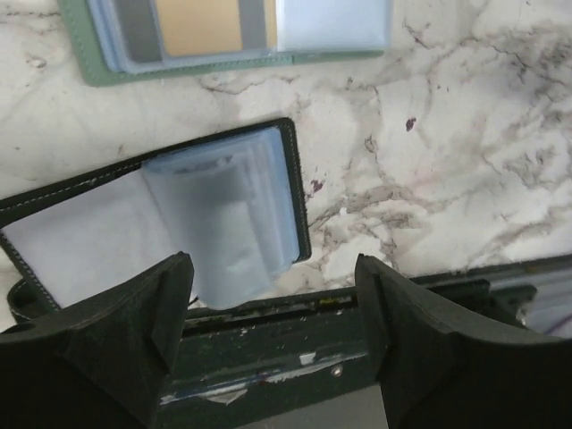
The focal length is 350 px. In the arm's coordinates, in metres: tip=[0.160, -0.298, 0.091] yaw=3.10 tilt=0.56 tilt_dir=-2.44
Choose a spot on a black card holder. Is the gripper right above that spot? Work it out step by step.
Black card holder: at (30, 299)
Where the gripper would land: (231, 203)
Gap right in the picture ≈ -0.110 m
Gap up in the picture ≈ -0.037 m
Picture right, in the arm's axes = (cos(yaw), sin(yaw)) = (cos(3.10), sin(3.10)) = (-0.999, 0.042)
Picture up, in the arm's axes = (-sin(yaw), cos(yaw)) = (-0.042, -0.999)
Move = gap right × picture right + gap up × picture up = -0.110 × (-0.999, 0.042) + (-0.037) × (-0.042, -0.999) = (0.111, 0.032) m
New position = tip + move = (0.160, -0.298) + (0.111, 0.032) = (0.271, -0.266) m
Distance to move = √(0.111² + 0.032²) = 0.116 m
Lined up (within 0.02 m)? 0.116 ≥ 0.02, so no
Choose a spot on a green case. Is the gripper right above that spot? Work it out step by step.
Green case: at (76, 15)
Where the gripper would land: (231, 203)
Gap right in the picture ≈ -0.055 m
Gap up in the picture ≈ 0.093 m
Picture right, in the arm's axes = (cos(yaw), sin(yaw)) = (cos(3.10), sin(3.10)) = (-0.999, 0.042)
Picture up, in the arm's axes = (-sin(yaw), cos(yaw)) = (-0.042, -0.999)
Move = gap right × picture right + gap up × picture up = -0.055 × (-0.999, 0.042) + 0.093 × (-0.042, -0.999) = (0.051, -0.095) m
New position = tip + move = (0.160, -0.298) + (0.051, -0.095) = (0.211, -0.393) m
Distance to move = √(0.051² + (-0.095)²) = 0.108 m
Lined up (within 0.02 m)? 0.108 ≥ 0.02, so no
